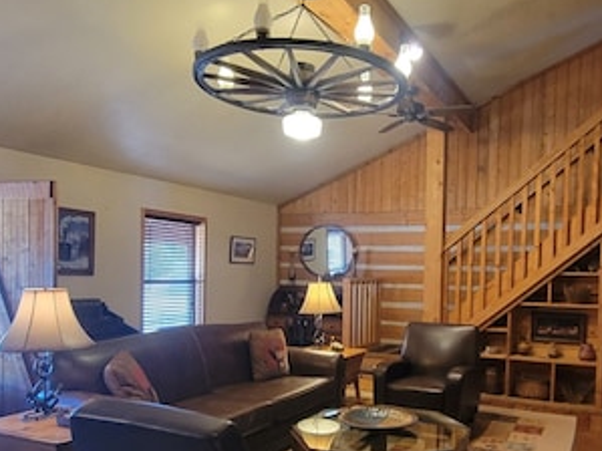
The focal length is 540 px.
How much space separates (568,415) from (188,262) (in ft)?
15.0

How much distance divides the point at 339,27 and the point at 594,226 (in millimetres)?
3130

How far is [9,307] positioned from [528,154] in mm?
5336

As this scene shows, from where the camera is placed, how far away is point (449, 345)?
461cm

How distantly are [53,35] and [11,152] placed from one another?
4.95 ft

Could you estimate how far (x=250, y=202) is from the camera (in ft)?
24.6

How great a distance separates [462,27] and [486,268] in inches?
98.8

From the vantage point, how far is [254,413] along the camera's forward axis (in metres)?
3.54

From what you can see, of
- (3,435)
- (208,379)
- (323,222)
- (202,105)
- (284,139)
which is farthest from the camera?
(323,222)

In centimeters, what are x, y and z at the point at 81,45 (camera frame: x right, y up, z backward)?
(-138, 113, -396)

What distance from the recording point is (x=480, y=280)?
575 cm

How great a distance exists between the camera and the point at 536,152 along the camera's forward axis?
6070 millimetres

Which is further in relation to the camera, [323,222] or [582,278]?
[323,222]

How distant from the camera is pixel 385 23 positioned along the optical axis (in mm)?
4057

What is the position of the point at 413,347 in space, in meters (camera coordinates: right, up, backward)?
(1.07, -1.15, -4.78)

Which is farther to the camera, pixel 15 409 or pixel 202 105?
pixel 202 105

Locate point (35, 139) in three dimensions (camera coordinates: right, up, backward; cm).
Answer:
(-210, 64, -488)

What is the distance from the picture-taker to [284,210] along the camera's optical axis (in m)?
7.87

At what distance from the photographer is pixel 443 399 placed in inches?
155

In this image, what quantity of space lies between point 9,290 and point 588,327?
5.29 metres

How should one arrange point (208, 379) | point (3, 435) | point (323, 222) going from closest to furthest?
point (3, 435)
point (208, 379)
point (323, 222)

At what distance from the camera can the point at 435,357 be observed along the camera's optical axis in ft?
15.2

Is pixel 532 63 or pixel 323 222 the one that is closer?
pixel 532 63
